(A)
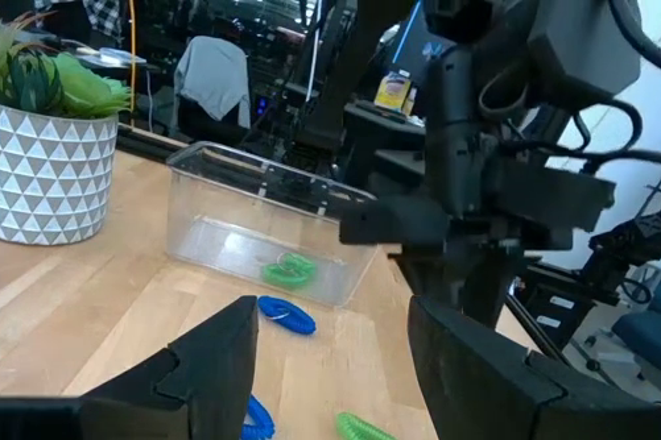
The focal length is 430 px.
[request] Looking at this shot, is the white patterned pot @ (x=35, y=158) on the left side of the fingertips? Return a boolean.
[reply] true
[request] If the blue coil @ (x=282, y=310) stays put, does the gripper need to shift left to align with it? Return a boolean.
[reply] true
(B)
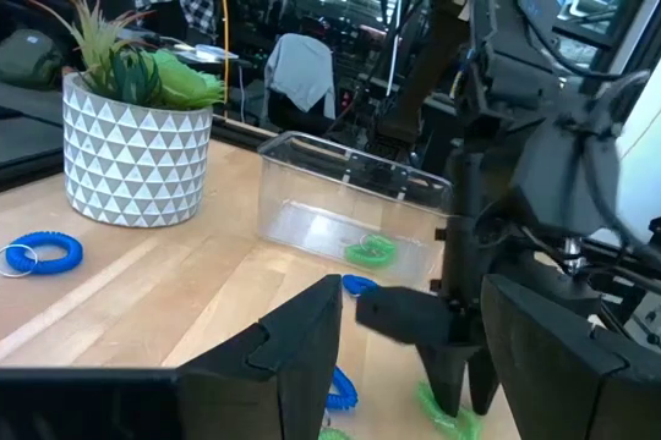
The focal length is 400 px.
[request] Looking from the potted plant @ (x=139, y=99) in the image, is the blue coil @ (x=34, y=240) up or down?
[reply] down
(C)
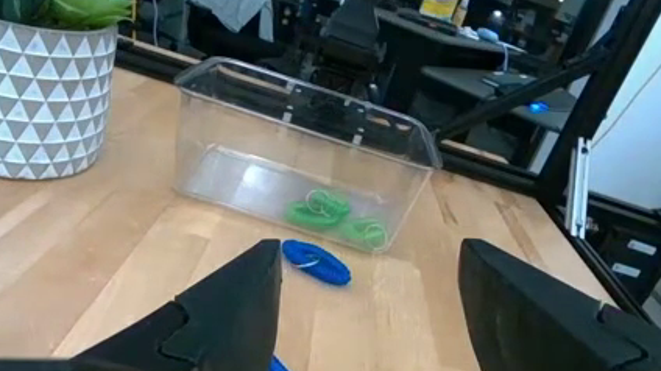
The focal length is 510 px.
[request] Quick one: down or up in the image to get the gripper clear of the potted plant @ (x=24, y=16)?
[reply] down
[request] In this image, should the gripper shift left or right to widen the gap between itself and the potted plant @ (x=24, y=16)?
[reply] right
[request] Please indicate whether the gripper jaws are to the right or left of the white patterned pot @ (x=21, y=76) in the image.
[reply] right
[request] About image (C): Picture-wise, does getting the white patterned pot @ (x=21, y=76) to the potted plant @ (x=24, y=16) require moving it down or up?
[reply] up
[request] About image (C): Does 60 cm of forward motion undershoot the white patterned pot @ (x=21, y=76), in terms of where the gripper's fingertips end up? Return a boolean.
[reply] false
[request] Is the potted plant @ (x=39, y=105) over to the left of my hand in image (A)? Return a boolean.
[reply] true
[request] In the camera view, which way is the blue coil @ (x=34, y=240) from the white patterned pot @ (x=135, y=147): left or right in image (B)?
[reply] left
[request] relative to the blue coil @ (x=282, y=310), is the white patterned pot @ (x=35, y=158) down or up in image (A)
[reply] up
